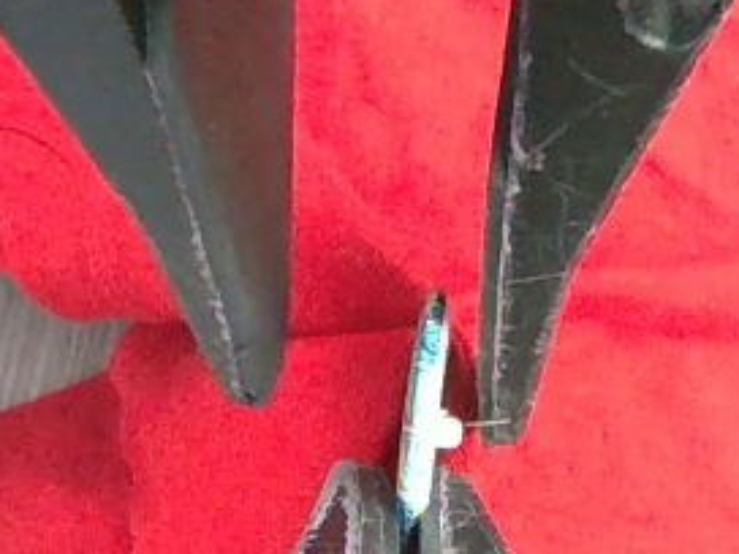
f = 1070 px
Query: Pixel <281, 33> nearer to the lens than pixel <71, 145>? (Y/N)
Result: Y
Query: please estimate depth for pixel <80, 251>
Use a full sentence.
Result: The distance between the lens and pixel <80, 251> is 29.0 centimetres.
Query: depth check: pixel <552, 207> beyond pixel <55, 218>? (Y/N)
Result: N
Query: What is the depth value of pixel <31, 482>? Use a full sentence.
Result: Pixel <31, 482> has a depth from the camera of 27.9 centimetres.
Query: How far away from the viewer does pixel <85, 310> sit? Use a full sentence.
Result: From where the picture was taken, pixel <85, 310> is about 29.2 centimetres away.
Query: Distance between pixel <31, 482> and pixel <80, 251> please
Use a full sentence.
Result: The vector from pixel <31, 482> to pixel <80, 251> has a length of 6.2 centimetres.
